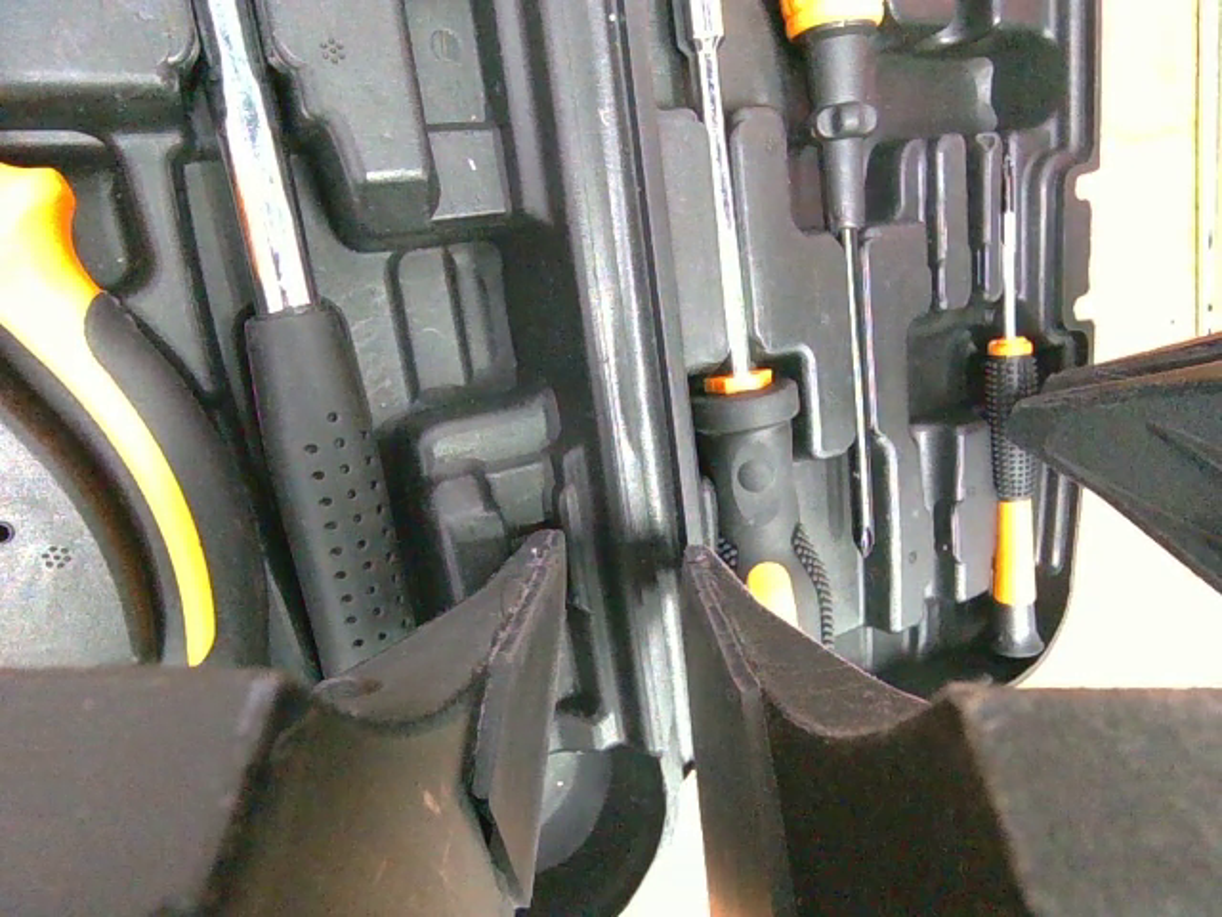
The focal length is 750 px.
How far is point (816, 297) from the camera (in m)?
0.167
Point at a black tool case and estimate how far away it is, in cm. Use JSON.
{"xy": [503, 153], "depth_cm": 13.0}
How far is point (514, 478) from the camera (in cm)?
13.8
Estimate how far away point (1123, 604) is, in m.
0.317
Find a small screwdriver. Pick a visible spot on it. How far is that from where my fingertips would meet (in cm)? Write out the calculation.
Where the fingertips would meet: at (618, 558), depth ≈ 14.9 cm
Small screwdriver: at (1012, 377), depth ≈ 20.6 cm
Forward = object depth - fingertip depth = 20.6 - 14.9 = 5.7 cm
Right of the fingertips ≈ 10.9 cm
Down from the fingertips ≈ -4.3 cm
Straight-line distance = √(forward² + right² + down²) = √(5.7² + 10.9² + (-4.3)²) = 13.0 cm
